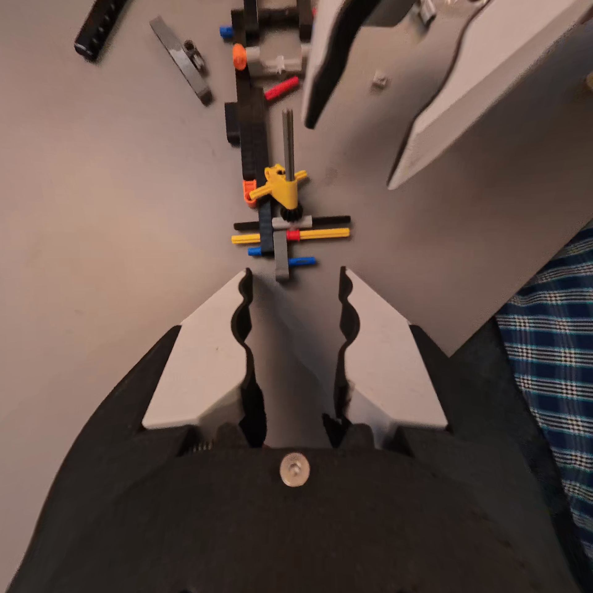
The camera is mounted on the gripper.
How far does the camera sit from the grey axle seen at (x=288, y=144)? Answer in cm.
12.3 centimetres.

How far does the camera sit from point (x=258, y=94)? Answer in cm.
15.0 centimetres.

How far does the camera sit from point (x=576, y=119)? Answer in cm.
16.4 centimetres.

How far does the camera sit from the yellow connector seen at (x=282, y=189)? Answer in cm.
13.4 centimetres.

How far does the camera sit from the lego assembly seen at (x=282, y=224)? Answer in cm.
15.0 centimetres.

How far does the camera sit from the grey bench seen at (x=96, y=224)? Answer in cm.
15.3 centimetres.

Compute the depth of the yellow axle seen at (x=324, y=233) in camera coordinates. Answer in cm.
15.1 centimetres.

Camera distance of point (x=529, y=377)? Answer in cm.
15.8 centimetres.

